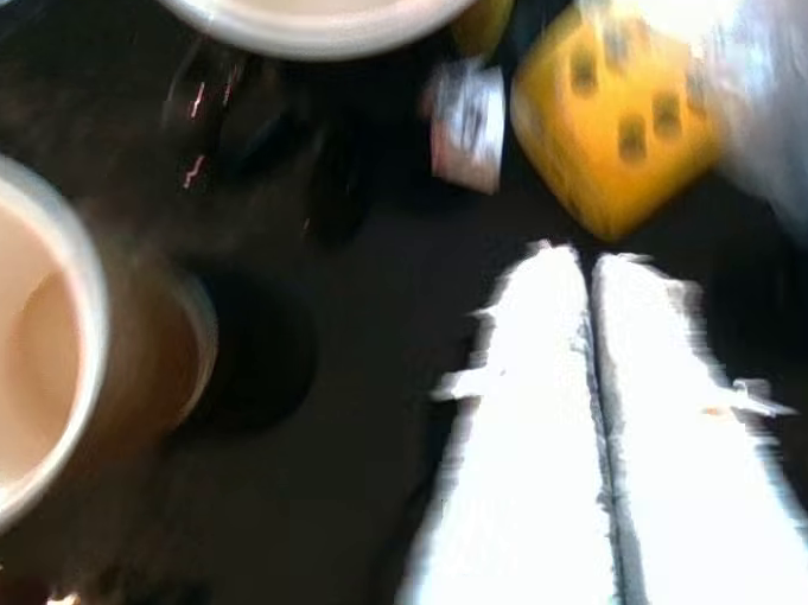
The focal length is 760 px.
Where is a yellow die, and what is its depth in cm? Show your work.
Pixel: (615, 131)
Edges: (537, 170), (687, 50)
Size in pixels = √((687 - 537)² + (170 - 50)²) = 192 px
Physical size ≈ 5.9 cm
Distance from the camera = focal length × physical size / size in pixels = 760 × 5.9 / 192 = 23.4 cm
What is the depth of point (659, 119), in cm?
21.9
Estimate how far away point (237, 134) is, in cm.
25.9
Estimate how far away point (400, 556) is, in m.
0.249
